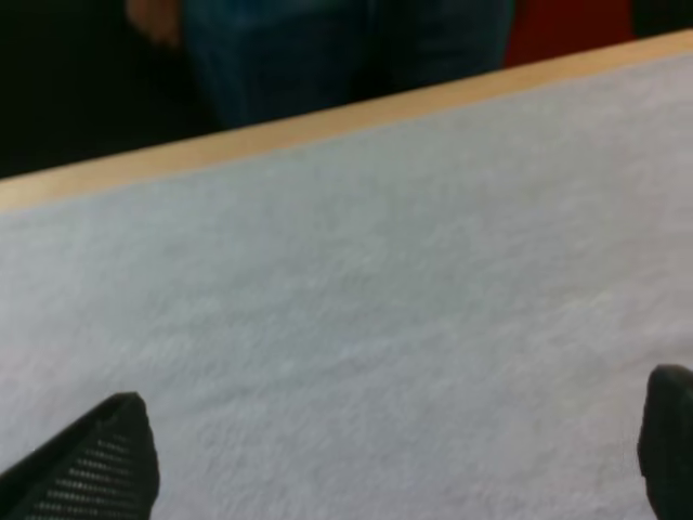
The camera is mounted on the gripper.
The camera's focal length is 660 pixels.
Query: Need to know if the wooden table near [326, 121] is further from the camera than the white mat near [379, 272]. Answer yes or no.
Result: yes
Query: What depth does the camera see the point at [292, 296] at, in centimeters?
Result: 40.6 centimeters
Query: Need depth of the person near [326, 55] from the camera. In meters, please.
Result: 0.698 meters
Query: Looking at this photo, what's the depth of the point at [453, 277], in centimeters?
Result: 41.0 centimeters
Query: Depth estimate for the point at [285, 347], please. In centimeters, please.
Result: 38.7 centimeters
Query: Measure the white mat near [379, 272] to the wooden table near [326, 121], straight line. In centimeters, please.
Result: 14.0 centimeters
